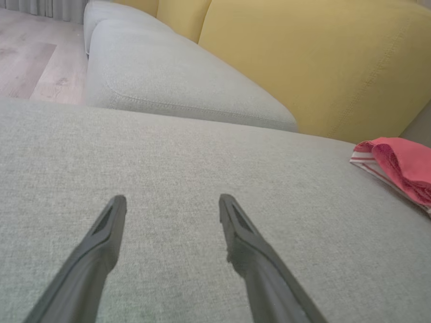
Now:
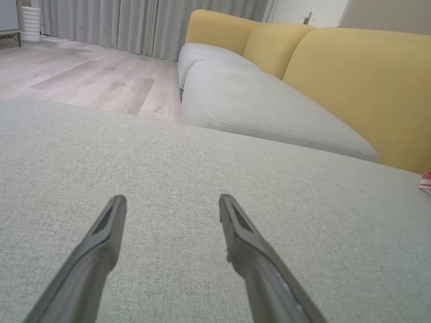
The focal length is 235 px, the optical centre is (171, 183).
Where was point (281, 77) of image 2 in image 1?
[197, 41]
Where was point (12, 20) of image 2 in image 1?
out of view
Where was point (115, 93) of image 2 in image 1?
[3, 64]
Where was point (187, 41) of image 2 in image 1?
[92, 0]
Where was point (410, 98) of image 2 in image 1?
[323, 59]
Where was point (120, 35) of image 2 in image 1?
out of view
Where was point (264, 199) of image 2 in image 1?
[173, 238]
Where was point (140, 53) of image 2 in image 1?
[37, 13]
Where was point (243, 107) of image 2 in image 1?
[153, 75]
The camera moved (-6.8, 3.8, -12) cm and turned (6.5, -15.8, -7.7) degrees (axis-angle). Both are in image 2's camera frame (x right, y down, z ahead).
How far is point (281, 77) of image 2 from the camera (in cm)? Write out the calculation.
Match in image 1: (197, 41)
Lens distortion: small
With the camera's turn undone = (197, 41) rotated by (-6.5, 15.8, 7.7) degrees = (281, 75)
Parallax in y = 75 - 77 = -2 px, too small to triangulate
Depth by eye ≈ 155.9 cm
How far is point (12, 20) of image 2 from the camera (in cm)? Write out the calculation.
Match in image 1: out of view, so can't triangulate
Depth by eye ≈ 217.8 cm
